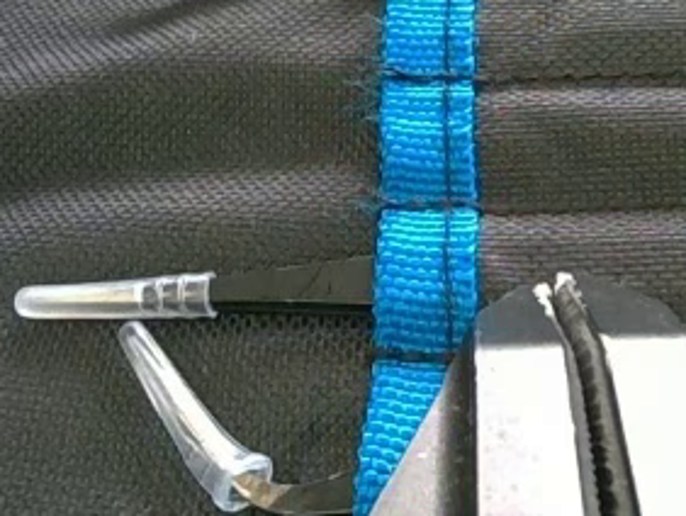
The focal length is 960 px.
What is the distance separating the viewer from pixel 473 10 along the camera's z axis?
125 mm

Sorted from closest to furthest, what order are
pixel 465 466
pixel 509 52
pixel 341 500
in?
pixel 465 466 → pixel 341 500 → pixel 509 52

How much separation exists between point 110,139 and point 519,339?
0.071 metres

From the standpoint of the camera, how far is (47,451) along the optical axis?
107 mm

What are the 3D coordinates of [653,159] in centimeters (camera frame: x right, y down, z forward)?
(3.7, -1.2, 11.0)

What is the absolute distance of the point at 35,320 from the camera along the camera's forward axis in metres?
0.116

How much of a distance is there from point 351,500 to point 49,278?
4.7 cm

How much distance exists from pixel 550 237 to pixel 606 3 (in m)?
0.036

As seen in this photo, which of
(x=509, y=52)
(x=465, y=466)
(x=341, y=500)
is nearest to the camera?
(x=465, y=466)

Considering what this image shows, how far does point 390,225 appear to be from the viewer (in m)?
0.111

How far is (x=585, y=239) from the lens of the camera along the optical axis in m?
0.108

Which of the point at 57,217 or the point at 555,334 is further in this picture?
the point at 57,217

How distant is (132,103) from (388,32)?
0.112 ft

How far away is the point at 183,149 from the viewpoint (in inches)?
4.90

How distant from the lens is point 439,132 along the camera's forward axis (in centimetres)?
11.5

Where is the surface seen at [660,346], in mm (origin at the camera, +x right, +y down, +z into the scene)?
(25, 7, 72)

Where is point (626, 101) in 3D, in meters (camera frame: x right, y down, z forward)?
(0.035, -0.019, 0.114)

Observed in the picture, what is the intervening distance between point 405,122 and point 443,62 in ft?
0.035

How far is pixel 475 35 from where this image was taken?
0.402ft

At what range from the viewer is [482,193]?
0.368 ft

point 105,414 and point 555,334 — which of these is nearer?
point 555,334

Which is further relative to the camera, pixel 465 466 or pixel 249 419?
pixel 249 419

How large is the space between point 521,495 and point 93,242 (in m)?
0.073
